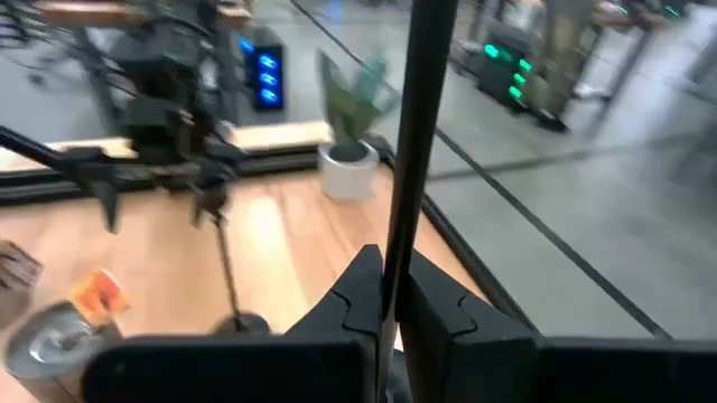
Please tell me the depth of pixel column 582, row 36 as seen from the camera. 2.565 metres
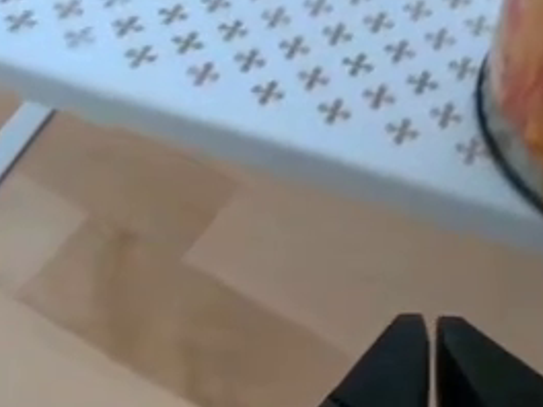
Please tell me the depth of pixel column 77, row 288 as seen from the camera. 0.289 metres
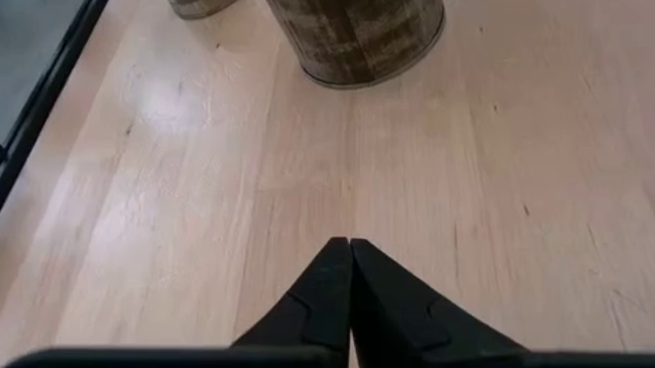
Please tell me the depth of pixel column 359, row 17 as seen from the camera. 0.179 metres
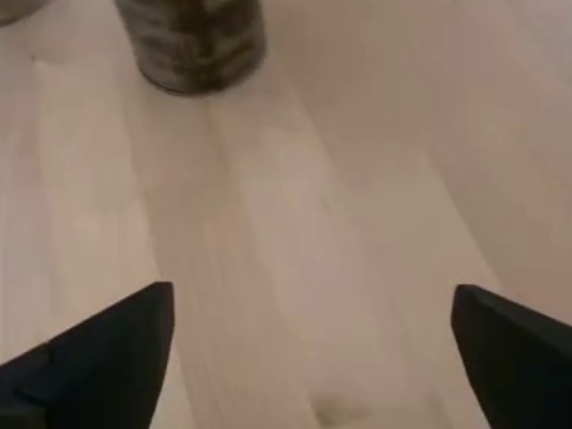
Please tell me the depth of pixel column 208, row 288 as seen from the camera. 0.218 metres
